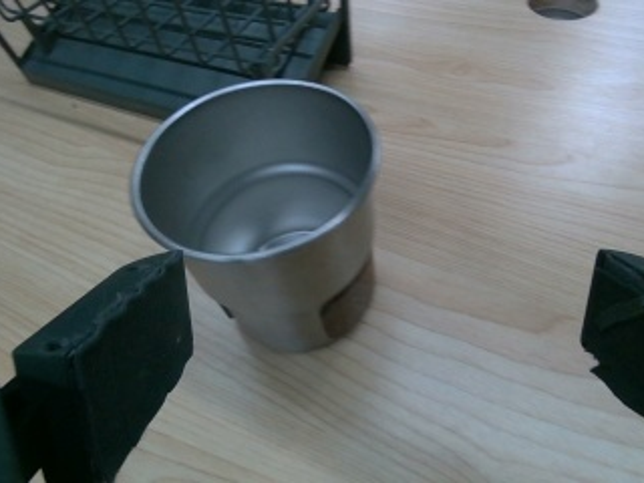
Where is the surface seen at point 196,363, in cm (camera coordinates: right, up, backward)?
(-5.4, -5.2, -19.1)

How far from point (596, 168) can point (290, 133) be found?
0.16 m

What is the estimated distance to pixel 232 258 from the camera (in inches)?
4.60

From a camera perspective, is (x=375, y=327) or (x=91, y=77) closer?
(x=375, y=327)

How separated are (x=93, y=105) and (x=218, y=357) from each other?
0.22 meters

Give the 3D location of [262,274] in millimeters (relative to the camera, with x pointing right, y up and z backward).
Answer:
(-17, -9, -125)

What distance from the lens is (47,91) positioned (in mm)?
333

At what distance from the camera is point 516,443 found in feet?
0.51

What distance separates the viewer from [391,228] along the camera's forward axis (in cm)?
21.8

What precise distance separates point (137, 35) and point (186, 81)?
0.208ft

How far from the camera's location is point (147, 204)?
0.14 meters

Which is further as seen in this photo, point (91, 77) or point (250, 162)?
point (91, 77)

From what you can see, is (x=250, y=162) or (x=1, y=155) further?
(x=1, y=155)

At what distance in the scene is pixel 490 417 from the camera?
16.1 cm

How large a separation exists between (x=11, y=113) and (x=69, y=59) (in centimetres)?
5.7

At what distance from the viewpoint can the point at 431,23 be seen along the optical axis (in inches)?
12.56

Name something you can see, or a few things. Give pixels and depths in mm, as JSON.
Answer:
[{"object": "steel cup", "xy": [258, 214], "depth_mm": 194}]

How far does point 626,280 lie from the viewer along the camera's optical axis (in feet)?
0.24
